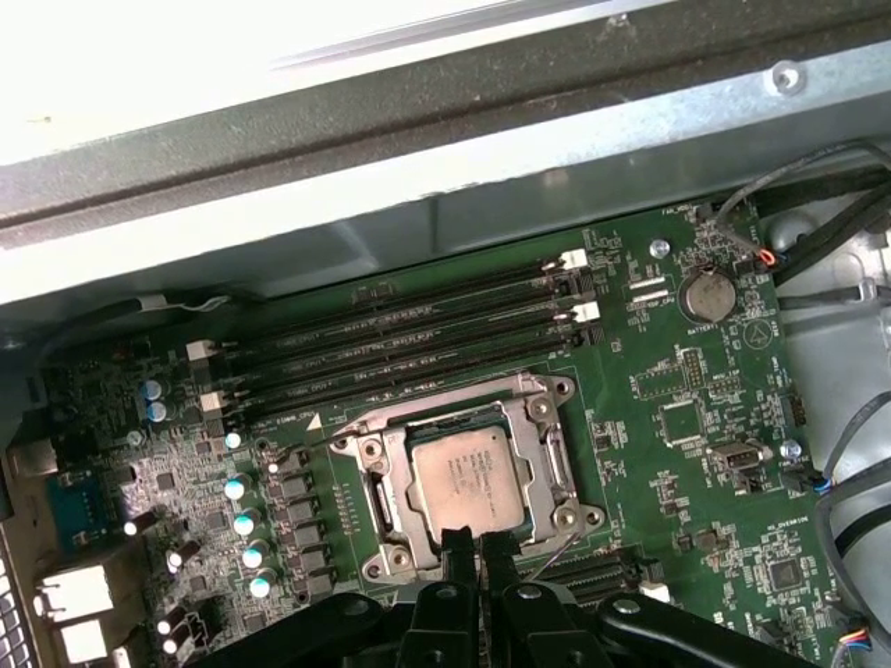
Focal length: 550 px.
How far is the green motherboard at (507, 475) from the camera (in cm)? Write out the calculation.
True span ≈ 30.2 cm
Opposite edges: (61, 551), (802, 426)
Apparent span = √((802 − 61)² + (551 − 426)²) = 751 px
Distance from the camera = focal length × true span ÷ apparent span = 550 × 30.2 ÷ 751 = 22.1 cm
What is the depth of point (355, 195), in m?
0.078
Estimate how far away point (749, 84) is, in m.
0.077
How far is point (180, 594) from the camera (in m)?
0.228
